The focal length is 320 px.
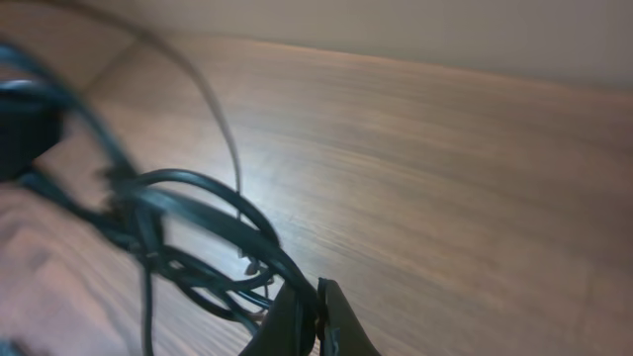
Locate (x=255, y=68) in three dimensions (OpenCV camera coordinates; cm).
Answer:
(-13.0, -24.5, 72.2)

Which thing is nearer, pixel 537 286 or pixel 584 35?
pixel 537 286

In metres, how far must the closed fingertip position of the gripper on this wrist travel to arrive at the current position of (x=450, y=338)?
0.355

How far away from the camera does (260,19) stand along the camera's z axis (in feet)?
2.388

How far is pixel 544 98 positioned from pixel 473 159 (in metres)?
0.165

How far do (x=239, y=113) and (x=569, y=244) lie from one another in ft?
1.896

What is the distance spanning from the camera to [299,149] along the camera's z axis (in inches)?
22.48

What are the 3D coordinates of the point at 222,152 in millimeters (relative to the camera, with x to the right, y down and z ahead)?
(-174, -47, 612)

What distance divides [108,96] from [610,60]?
3.350 ft

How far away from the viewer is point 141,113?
2.424ft

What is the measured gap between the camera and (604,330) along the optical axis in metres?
0.343

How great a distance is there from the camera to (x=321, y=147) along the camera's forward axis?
1.842 ft

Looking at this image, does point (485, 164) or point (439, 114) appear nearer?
point (485, 164)

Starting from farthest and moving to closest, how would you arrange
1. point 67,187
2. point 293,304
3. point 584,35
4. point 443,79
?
point 67,187, point 443,79, point 584,35, point 293,304

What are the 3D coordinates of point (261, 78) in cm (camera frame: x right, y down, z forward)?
(-11.3, -21.6, 70.1)

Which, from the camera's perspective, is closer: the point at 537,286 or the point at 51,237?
the point at 537,286

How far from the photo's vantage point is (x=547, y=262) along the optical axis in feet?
1.273

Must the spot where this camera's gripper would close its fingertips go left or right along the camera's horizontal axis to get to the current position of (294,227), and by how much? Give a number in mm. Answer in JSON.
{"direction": "left", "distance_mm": 29}

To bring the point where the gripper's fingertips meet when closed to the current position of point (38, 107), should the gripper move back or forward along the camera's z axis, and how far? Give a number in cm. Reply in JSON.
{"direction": "forward", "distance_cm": 2.0}

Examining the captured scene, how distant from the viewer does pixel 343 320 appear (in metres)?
0.067

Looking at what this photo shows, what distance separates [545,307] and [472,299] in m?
0.077

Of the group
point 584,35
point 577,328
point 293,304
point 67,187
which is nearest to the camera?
point 293,304

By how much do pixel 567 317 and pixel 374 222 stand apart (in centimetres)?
24.4

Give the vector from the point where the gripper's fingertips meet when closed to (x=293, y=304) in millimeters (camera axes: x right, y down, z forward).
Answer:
(-4, -5, -20)

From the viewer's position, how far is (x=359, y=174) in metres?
0.516

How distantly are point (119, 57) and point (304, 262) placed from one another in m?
0.830

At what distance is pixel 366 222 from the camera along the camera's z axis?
472 mm
